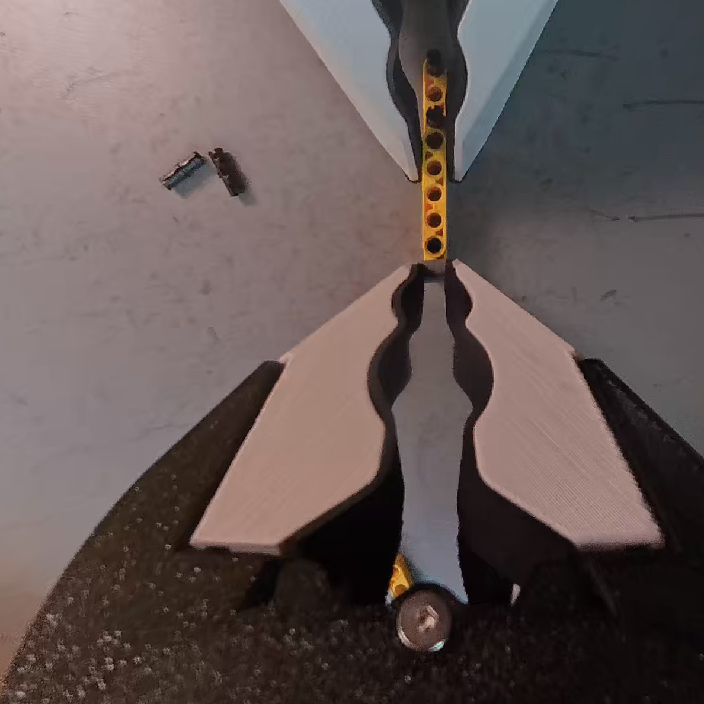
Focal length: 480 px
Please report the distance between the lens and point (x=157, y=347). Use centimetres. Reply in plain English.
The distance between the lens and point (x=157, y=347) is 19.4 cm.
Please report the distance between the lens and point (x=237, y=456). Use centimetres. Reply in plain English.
The distance between the lens and point (x=237, y=456) is 8.2 cm.
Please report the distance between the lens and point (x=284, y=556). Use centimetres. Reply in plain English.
The distance between the lens and point (x=284, y=556) is 6.7 cm.
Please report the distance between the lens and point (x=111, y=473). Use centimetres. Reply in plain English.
The distance between the lens and point (x=111, y=473) is 21.0 cm.
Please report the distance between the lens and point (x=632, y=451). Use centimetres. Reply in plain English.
The distance between the lens and point (x=632, y=451) is 7.1 cm.
